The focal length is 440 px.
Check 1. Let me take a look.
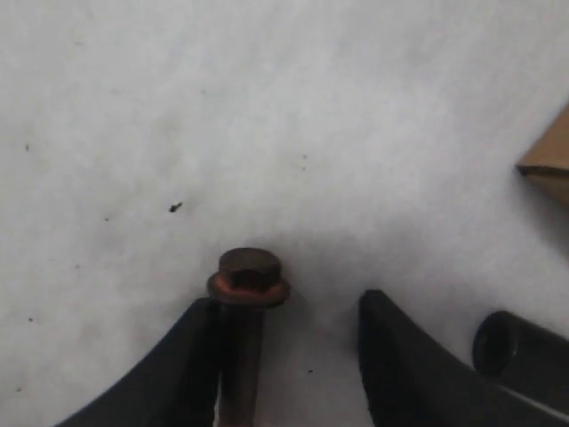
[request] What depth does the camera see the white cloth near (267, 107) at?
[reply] around 11.0 centimeters
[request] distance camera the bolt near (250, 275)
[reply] around 10.2 centimeters
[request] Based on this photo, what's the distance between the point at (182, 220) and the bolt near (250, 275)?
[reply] around 2.6 centimeters
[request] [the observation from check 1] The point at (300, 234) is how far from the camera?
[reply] around 11.6 centimeters
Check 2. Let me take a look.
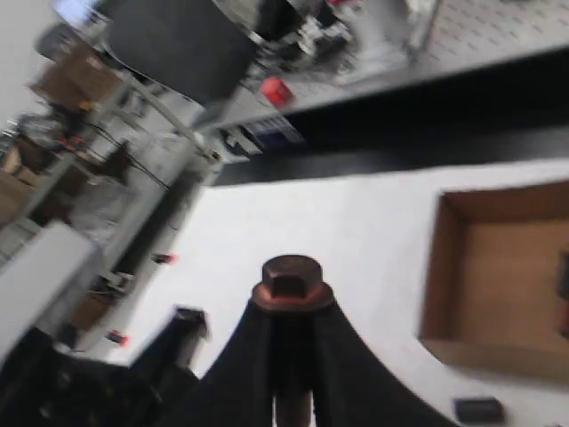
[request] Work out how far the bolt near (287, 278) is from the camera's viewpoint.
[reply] around 9.6 centimeters
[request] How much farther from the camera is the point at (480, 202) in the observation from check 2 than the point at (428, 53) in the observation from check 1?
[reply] 24.6 centimeters
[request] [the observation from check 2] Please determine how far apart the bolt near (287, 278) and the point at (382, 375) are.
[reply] around 2.8 centimeters
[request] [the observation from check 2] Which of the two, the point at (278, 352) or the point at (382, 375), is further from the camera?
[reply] the point at (278, 352)
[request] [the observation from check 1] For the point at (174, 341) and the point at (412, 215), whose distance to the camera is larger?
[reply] the point at (412, 215)
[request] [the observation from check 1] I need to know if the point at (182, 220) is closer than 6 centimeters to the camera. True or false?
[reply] false
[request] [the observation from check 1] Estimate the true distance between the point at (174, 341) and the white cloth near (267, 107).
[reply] around 5.9 centimeters
